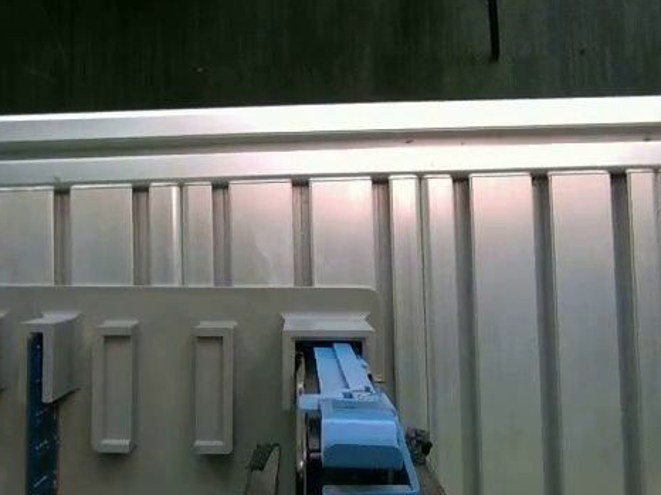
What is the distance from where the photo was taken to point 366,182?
0.917 ft

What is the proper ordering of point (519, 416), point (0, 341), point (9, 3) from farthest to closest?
point (9, 3) > point (519, 416) > point (0, 341)

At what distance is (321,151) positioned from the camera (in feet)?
0.915

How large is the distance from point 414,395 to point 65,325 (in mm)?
169

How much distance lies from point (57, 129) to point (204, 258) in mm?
98

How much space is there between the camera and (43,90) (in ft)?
3.523

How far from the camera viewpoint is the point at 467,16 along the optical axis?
112.6 cm

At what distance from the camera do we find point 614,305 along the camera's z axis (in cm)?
28.6

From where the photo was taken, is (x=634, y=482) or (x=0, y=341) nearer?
(x=0, y=341)

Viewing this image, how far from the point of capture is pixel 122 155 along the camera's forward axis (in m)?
0.273

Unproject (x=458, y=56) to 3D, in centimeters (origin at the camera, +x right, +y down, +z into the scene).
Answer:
(25.5, -38.3, 112.3)

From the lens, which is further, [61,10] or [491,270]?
[61,10]

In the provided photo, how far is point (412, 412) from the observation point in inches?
10.91

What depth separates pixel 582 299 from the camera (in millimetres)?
285

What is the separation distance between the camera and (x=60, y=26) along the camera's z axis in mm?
1076

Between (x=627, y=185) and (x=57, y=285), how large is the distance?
11.28 inches

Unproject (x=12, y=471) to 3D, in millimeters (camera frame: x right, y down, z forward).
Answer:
(-152, 107, 262)

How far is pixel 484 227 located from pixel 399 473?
181 millimetres

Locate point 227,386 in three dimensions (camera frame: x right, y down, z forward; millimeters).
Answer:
(-47, 64, 258)

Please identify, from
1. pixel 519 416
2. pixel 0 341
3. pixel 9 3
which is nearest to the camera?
pixel 0 341

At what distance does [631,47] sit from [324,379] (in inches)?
48.68

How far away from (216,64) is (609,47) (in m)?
0.792

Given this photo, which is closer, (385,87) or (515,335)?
(515,335)
